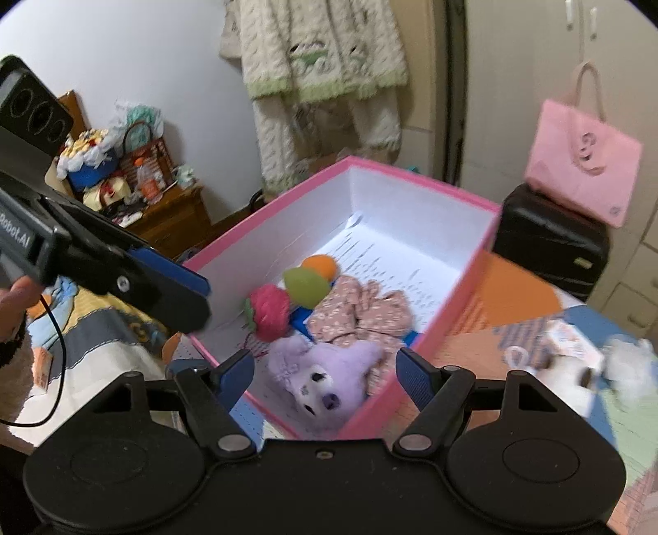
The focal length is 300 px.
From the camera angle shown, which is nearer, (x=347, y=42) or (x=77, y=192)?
(x=347, y=42)

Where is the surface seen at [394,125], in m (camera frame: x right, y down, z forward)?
(0.279, -0.629, 1.067)

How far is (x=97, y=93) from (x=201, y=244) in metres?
0.806

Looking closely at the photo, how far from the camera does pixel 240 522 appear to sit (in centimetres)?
3.7

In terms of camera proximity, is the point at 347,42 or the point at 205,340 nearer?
the point at 205,340

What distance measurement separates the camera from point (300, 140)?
4.463ft

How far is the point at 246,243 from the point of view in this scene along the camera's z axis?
308 millimetres

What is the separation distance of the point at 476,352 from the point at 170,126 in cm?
138.1

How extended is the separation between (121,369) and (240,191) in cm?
113.8

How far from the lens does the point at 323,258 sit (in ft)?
1.152

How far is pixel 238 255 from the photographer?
30.5cm

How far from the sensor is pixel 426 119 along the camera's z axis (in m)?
0.999

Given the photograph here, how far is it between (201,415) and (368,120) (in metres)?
1.203

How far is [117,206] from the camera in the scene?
906 millimetres

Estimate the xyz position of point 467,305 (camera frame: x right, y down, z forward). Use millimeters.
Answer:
(168, 23, 330)

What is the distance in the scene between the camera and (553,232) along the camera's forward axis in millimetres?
623

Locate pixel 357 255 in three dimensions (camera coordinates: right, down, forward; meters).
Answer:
(0.045, -0.039, 0.399)

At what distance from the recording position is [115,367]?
1.950 ft

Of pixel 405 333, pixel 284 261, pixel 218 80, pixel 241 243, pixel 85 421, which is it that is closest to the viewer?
pixel 85 421

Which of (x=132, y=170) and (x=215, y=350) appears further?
(x=132, y=170)

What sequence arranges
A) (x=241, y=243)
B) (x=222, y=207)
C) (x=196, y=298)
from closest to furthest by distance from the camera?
(x=196, y=298)
(x=241, y=243)
(x=222, y=207)

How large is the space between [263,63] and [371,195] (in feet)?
1.912

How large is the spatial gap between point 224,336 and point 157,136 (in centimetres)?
109.4
